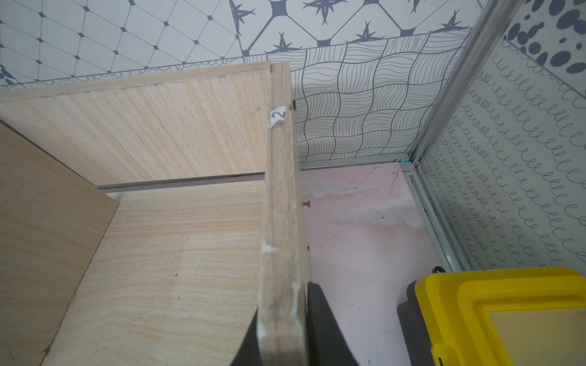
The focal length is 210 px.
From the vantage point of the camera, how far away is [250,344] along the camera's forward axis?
61 mm

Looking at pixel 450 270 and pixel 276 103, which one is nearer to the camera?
pixel 276 103

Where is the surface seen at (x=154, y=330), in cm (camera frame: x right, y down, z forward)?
(-10.2, 10.5, 15.4)

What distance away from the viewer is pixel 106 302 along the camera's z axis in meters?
0.17

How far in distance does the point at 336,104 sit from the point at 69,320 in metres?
0.46

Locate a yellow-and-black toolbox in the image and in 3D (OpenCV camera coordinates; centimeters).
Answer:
(507,317), at (20.7, 12.2, 19.5)

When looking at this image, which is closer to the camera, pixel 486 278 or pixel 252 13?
pixel 486 278

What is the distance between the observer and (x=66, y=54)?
0.34m

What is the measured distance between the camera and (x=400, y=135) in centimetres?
50.6

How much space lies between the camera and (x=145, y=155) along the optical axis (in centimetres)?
17.2

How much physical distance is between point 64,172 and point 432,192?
63.3 centimetres

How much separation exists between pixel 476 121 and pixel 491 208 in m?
0.15

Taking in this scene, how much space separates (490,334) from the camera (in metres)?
0.19

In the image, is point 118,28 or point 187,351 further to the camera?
point 118,28

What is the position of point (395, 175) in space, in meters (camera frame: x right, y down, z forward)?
(0.258, -0.013, 0.505)

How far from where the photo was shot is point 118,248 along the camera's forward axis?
0.633 feet

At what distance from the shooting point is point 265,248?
0.236 feet

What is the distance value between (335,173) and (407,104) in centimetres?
20.8
